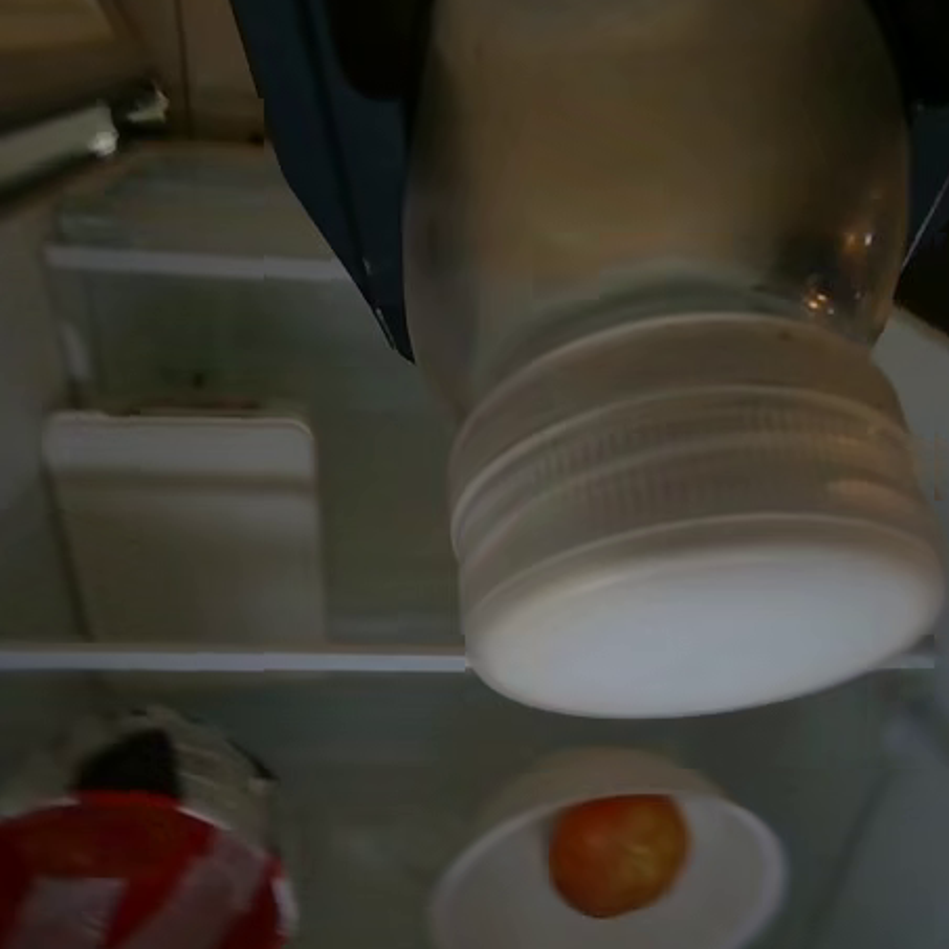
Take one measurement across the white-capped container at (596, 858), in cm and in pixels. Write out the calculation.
Physical size ≈ 13.8 cm
Edges: (457, 858), (782, 858)
Size in pixels = 782 - 457 = 325 px
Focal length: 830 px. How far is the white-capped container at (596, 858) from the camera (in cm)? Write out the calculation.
Distance from the camera = focal length × physical size / size in pixels = 830 × 13.8 / 325 = 35.2 cm
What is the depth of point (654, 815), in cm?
34.6
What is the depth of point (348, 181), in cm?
7.1
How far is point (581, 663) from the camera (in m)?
0.068
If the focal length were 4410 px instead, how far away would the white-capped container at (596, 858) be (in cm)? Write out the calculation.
Distance from the camera = focal length × physical size / size in pixels = 4410 × 13.8 / 325 = 187.3 cm
